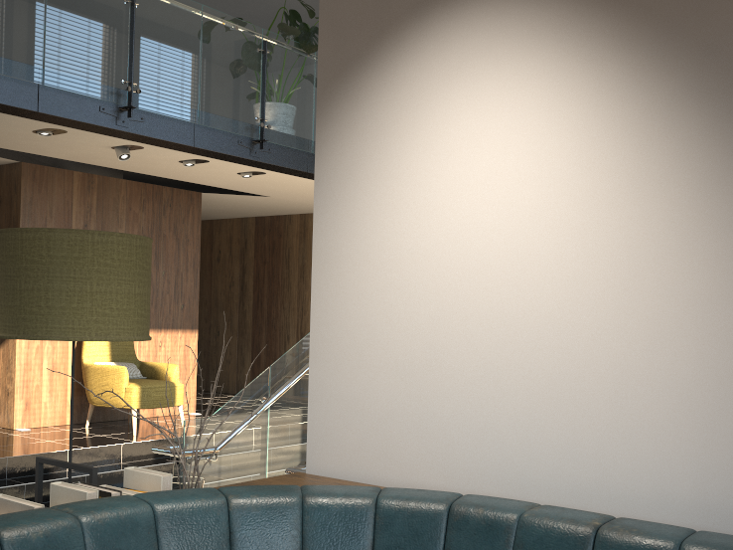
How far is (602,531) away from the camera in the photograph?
175cm

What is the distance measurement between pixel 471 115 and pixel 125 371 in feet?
23.7

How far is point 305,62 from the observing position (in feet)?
29.2

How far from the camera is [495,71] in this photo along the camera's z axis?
2178 mm

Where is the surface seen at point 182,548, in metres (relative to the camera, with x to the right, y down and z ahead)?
(-0.39, 0.58, 1.87)

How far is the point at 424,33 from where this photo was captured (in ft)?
7.59

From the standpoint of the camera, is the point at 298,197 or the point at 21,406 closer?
the point at 21,406

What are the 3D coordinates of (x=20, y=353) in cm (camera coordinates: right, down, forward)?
(-349, 79, 894)

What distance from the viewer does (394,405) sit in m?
2.31

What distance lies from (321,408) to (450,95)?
917mm

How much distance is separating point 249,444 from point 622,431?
4401 mm

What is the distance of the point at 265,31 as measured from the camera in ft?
27.7

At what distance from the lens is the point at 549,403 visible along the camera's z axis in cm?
203

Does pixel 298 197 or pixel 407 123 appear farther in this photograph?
pixel 298 197

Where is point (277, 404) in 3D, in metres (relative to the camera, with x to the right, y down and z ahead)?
(-0.63, 0.92, 6.24)

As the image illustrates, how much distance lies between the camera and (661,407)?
1870mm

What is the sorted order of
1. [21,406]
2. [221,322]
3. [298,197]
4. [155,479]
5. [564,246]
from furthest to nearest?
1. [221,322]
2. [298,197]
3. [21,406]
4. [155,479]
5. [564,246]

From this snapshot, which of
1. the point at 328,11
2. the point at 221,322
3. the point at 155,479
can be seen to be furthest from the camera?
the point at 221,322

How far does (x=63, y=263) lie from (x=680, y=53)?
161 cm

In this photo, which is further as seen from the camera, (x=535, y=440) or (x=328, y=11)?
(x=328, y=11)

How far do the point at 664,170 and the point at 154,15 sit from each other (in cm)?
632

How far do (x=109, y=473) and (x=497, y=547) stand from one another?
6.46 meters

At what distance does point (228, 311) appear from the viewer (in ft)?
44.6
